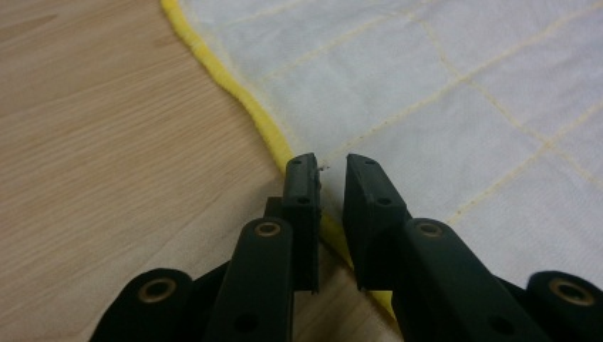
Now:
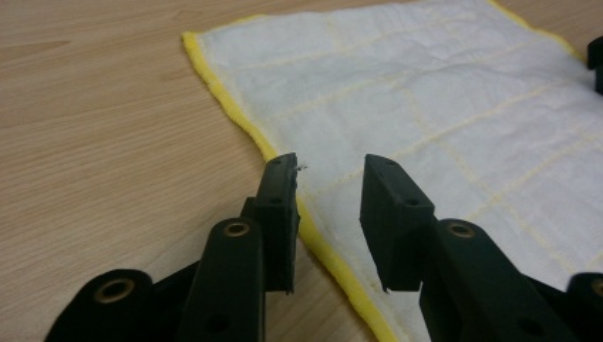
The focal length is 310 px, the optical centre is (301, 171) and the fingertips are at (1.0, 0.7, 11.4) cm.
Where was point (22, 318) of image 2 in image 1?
[29, 318]
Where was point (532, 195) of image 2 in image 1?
[598, 137]
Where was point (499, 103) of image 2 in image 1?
[550, 23]
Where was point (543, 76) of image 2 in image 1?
out of view
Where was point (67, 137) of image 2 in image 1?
[61, 121]
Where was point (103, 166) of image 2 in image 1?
[99, 149]
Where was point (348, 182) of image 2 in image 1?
[359, 145]
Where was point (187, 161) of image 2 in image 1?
[186, 136]
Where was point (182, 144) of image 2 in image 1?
[179, 117]
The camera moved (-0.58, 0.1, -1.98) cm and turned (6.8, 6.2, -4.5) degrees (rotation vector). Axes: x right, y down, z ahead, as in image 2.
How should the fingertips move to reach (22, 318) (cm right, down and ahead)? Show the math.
Match in image 1: (29, 318)
Lens distortion: small
Without the rotation = (29, 318) rotated by (-6.8, -6.2, 4.5) degrees = (-74, 359)
Parallax in x = -74 - 22 = -96 px
Pixels from centre = -74 - 301 = -375 px
Depth = (focal length · move right - pixels from centre · move ahead) / parallax = (310 · (-0.58) - (-375) · (-1.98)) / (-96) = (-179.8 - 742.5) / (-96) = -922.3 / (-96) = 9.6 cm
Right of the camera = (x - centre x) · depth / focal length = (22 - 301) · 9.6 / 310 = -8.6 cm
Down from the camera = (y - centre y) · depth / focal length = (318 - 171) · 9.6 / 310 = 4.6 cm
Offset = (right, down, depth) - fingertips = (-8.6, 4.6, 9.6) - (1.0, 0.7, 11.4) = (-9.6, 3.9, -1.8) cm
Between the fingers? no
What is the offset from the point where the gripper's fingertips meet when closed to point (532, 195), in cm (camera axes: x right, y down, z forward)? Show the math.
Match in image 1: (598, 137)
Lens distortion: small
Without the rotation = (598, 137) rotated by (-6.8, -6.2, 4.5) degrees = (539, 195)
Parallax in x = 539 - 532 = 7 px, too small to triangulate
Estimated depth ≈ 16.0 cm
Right of the camera ≈ 12.1 cm
Down from the camera ≈ 1.3 cm
Offset = (right, down, depth) - fingertips = (12.1, 1.3, 16.0) - (1.0, 0.7, 11.4) = (11.1, 0.6, 4.6) cm
Between the fingers? no
